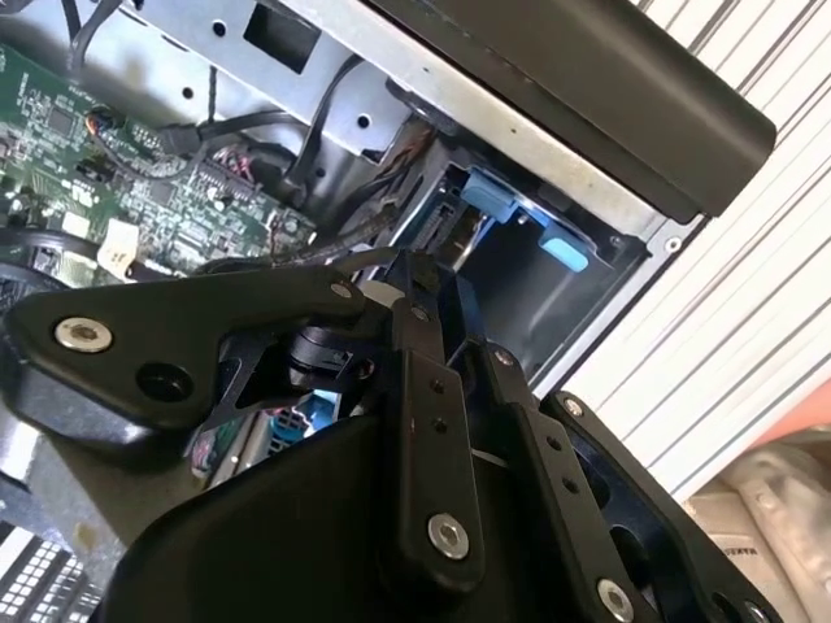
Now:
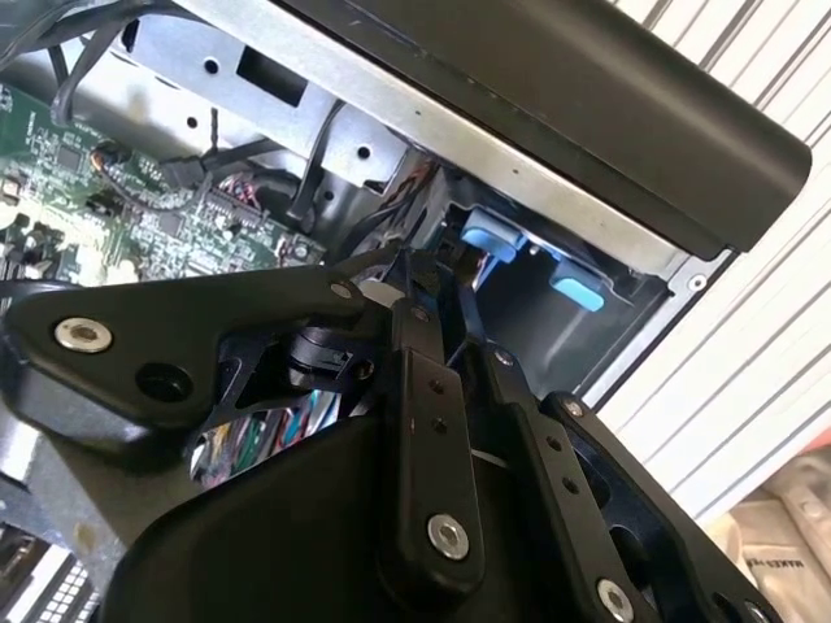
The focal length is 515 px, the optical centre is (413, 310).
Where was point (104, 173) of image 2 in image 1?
[97, 138]
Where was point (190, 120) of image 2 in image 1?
[186, 90]
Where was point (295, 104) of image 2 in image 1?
[298, 71]
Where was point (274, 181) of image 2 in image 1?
[268, 154]
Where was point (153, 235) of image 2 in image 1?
[144, 204]
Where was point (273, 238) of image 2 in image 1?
[264, 211]
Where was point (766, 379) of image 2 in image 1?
[729, 369]
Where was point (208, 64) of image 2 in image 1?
[216, 26]
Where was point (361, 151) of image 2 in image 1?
[361, 120]
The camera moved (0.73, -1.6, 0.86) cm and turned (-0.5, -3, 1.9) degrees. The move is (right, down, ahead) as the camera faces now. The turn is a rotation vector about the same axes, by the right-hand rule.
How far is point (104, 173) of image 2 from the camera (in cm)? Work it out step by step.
In image 1: (97, 138)
Lens distortion: small
Without the rotation = (97, 138) rotated by (0.5, 3, -1.9) degrees = (127, 148)
Shift in y = 148 - 173 = -25 px
Pixels from centre = 148 - 310 = -162 px
Depth = (focal length * move down - pixels from centre * move ahead) / shift = (515 * (-1.6) - (-162) * 0.86) / (-25) = (-824 - (-139.32)) / (-25) = -684.68 / (-25) = 27.4 cm
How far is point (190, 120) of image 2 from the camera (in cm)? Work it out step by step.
In image 1: (186, 90)
Lens distortion: small
Without the rotation = (186, 90) rotated by (0.5, 3, -1.9) degrees = (210, 97)
Shift in y = 97 - 120 = -23 px
Pixels from centre = 97 - 310 = -213 px
Depth = (focal length * move down - pixels from centre * move ahead) / shift = (515 * (-1.6) - (-213) * 0.86) / (-23) = (-824 - (-183.18)) / (-23) = -640.82 / (-23) = 27.9 cm
